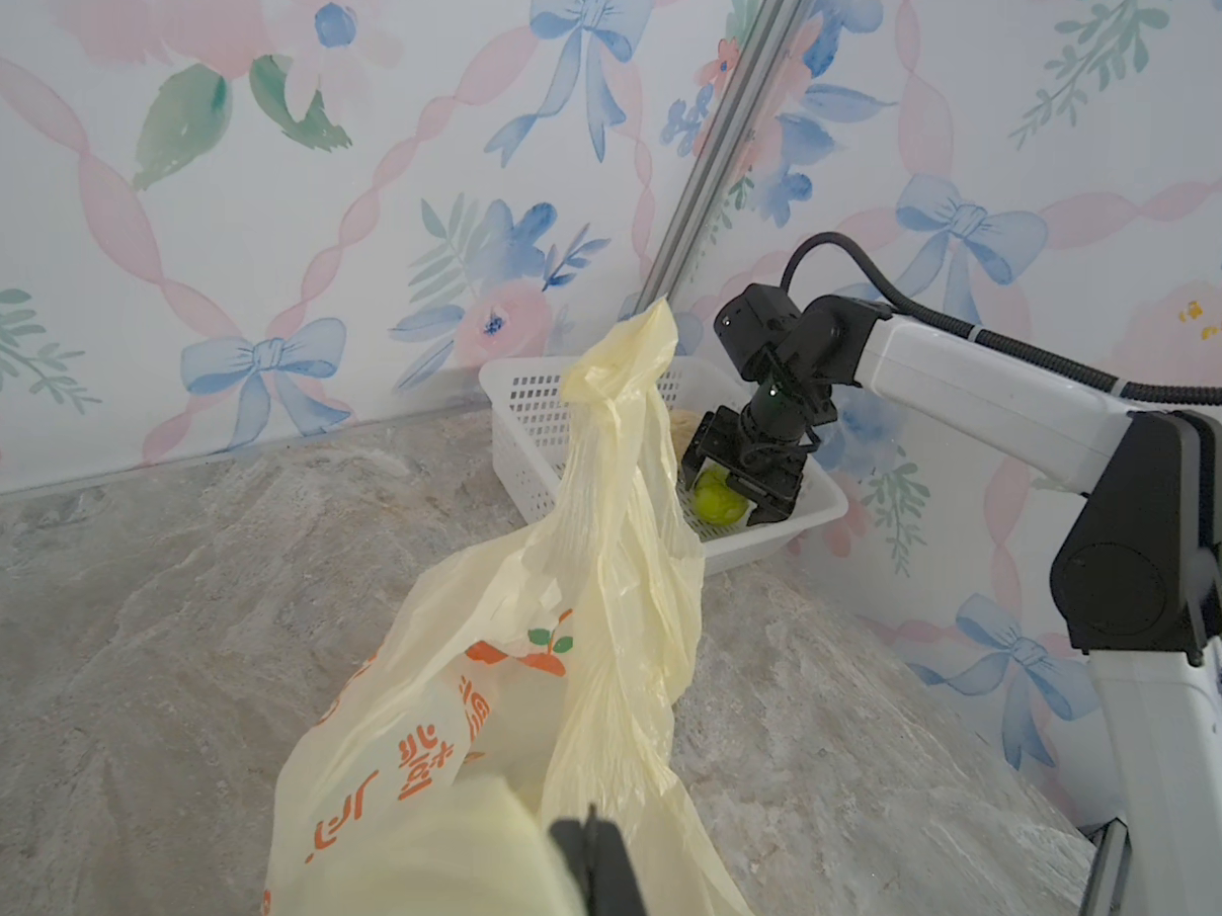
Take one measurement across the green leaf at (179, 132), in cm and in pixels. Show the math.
Physical size ≈ 8.1 cm
Edge pixels: (155, 182), (211, 70)
Apparent size = sqrt((211 - 155)^2 + (182 - 70)^2) = 125 px
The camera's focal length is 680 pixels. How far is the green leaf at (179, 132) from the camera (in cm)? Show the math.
Depth = focal length * physical size / apparent size = 680 * 8.1 / 125 = 44.1 cm
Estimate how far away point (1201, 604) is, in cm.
37.1
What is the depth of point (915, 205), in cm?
70.2
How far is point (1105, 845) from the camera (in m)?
0.646
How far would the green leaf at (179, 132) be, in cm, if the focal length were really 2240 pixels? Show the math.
Depth = focal length * physical size / apparent size = 2240 * 8.1 / 125 = 145.2 cm
